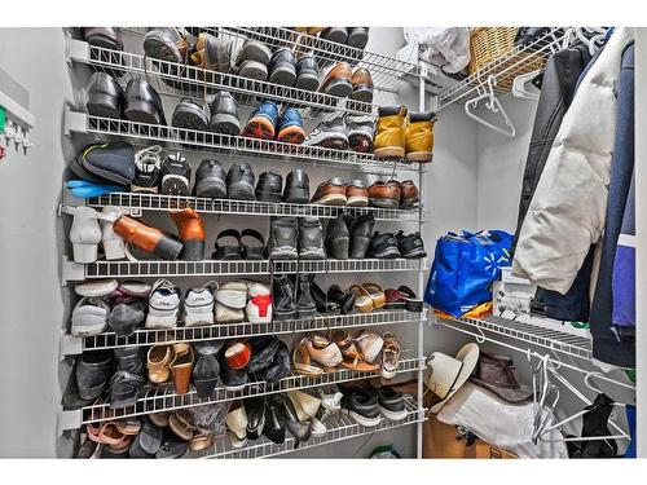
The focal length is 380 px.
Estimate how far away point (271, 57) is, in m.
1.45
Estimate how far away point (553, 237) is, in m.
1.03
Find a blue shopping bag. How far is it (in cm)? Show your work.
Position in the image: (466, 269)
Opposite edges: (434, 307), (502, 230)
Size in the image = √((502 − 434)² + (307 − 230)²) = 103 px
Real size ≈ 45.7 cm
Depth = focal length × real size ÷ size in the image = 380 × 45.7 ÷ 103 = 168.6 cm
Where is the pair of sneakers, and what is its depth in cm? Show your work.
Position in the image: (274, 124)
Opposite edges: (249, 120), (303, 129)
Size in the image = √((303 − 249)² + (129 − 120)²) = 55 px
Real size ≈ 21.1 cm
Depth = focal length × real size ÷ size in the image = 380 × 21.1 ÷ 55 = 145.8 cm
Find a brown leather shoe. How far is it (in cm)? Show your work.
Position in the image: (148, 238)
Opposite edges: (114, 223), (179, 252)
Size in the image = √((179 − 114)² + (252 − 223)²) = 71 px
Real size ≈ 24.0 cm
Depth = focal length × real size ÷ size in the image = 380 × 24.0 ÷ 71 = 128.5 cm
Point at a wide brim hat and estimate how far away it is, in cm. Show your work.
Position in the image: (450, 373)
Opposite edges: (431, 411), (472, 343)
Size in the image = √((472 − 431)² + (411 − 343)²) = 79 px
Real size ≈ 36.3 cm
Depth = focal length × real size ÷ size in the image = 380 × 36.3 ÷ 79 = 174.6 cm
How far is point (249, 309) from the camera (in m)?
1.42
